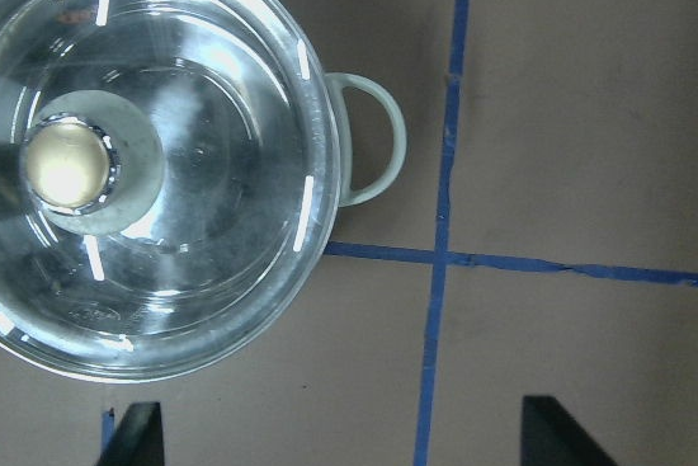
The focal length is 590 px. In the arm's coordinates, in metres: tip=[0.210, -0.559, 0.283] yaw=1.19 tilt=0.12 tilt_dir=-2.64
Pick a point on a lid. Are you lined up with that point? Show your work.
Lid: at (118, 172)
Where the gripper would land: (346, 268)
Error right in the picture ≈ -0.098 m
Error up in the picture ≈ 0.071 m
Picture right, in the arm's axes = (cos(yaw), sin(yaw)) = (cos(1.19), sin(1.19)) = (0.372, 0.928)
Picture up, in the arm's axes = (-sin(yaw), cos(yaw)) = (-0.928, 0.372)
Move = error right × picture right + error up × picture up = -0.098 × (0.372, 0.928) + 0.071 × (-0.928, 0.372) = (-0.102, -0.065) m
Target = tip + move = (0.210, -0.559) + (-0.102, -0.065) = (0.108, -0.624) m
Distance to move = √((-0.102)² + (-0.065)²) = 0.121 m
Lined up (within 0.02 m)? 0.121 ≥ 0.02, so no
